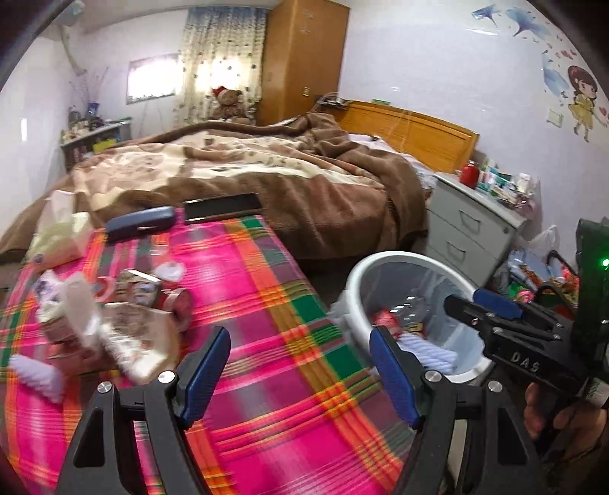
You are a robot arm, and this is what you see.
What's the spatial distance between the dark case at x=139, y=223 and the plaid cloth at x=243, y=289 in metres? Answer in JSON.
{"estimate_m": 0.238}
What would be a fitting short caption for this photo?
Robot grippers tidying a cluttered bedroom table
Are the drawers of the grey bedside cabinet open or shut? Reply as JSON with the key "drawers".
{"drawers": "shut"}
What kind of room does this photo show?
It shows a bedroom with a bed, a wardrobe and a bedside cabinet.
The point at x=411, y=259 and the point at x=110, y=347: distance in metres? Answer in JSON.
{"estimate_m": 0.436}
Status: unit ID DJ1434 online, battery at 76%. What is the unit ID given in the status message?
DJ1434
